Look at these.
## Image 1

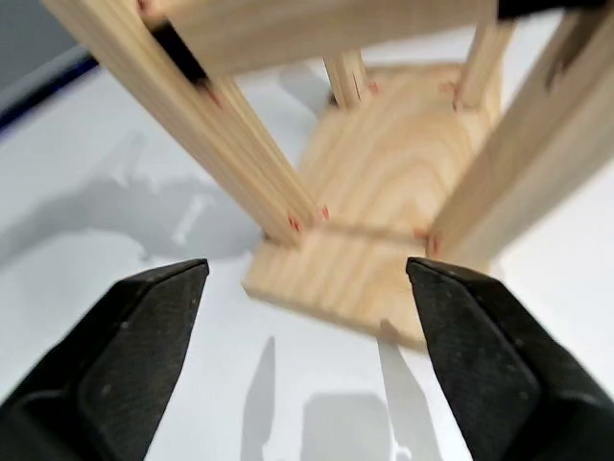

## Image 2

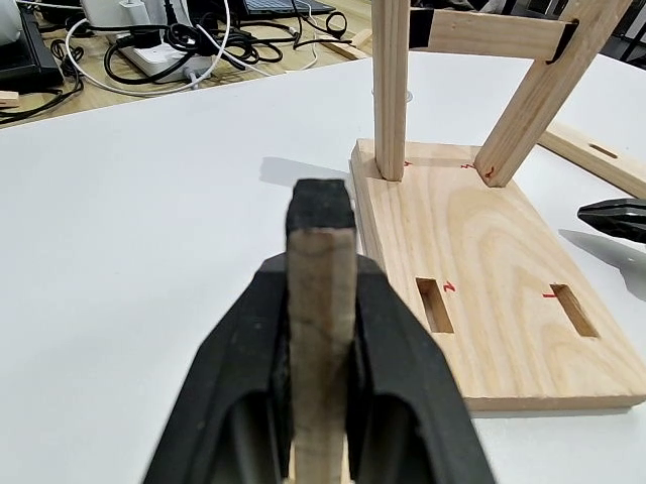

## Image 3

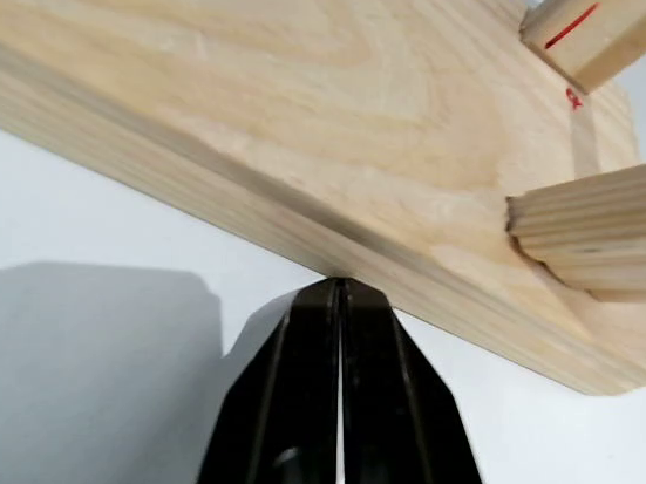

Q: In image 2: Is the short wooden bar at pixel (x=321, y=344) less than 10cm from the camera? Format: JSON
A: {"answer": true}
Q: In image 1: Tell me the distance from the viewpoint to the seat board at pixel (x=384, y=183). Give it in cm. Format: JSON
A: {"answer_cm": 21}
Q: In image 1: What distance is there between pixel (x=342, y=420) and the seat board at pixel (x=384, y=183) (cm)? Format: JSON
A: {"answer_cm": 15}
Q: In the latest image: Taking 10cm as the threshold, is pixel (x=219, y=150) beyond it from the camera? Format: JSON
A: {"answer": false}
